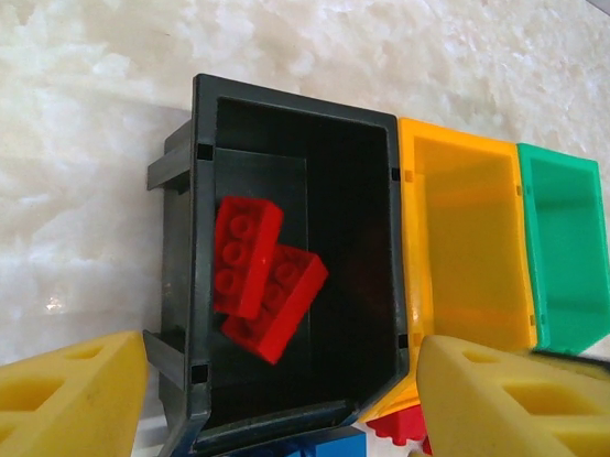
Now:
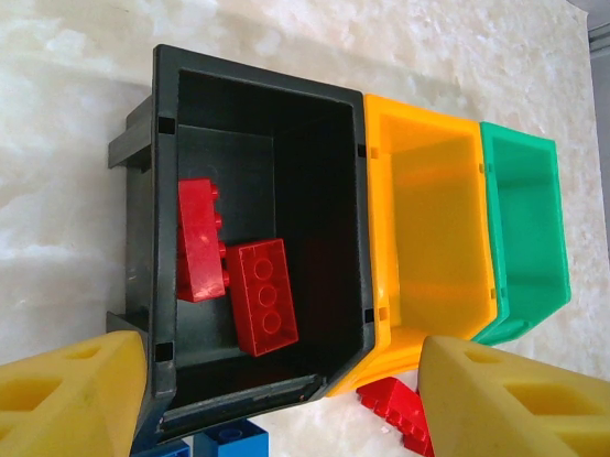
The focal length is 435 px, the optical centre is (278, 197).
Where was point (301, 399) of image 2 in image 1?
[333, 423]
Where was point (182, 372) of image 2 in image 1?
[216, 394]
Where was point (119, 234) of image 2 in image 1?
[156, 250]
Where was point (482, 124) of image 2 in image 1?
[520, 146]
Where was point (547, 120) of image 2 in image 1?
[589, 138]
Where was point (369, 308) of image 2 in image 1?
[403, 334]
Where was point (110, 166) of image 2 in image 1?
[149, 188]
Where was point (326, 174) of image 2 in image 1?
[360, 194]
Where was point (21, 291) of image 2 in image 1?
[63, 304]
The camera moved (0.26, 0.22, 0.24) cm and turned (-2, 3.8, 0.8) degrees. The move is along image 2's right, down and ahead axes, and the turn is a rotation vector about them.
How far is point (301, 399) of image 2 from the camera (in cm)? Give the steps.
Match in image 1: (333, 423)
Lens distortion: small
With the camera's turn undone = (333, 423) rotated by (2, -3.8, -0.8) degrees = (306, 402)
Shift in x = 306 − 301 = 5 px, too small to triangulate
Estimated depth ≈ 24.4 cm
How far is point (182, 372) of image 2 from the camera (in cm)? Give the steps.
Match in image 1: (216, 394)
Lens distortion: small
With the camera's turn undone = (216, 394) rotated by (2, -3.8, -0.8) degrees = (190, 379)
Shift in x = 190 − 182 = 8 px, too small to triangulate
Estimated depth ≈ 24.5 cm
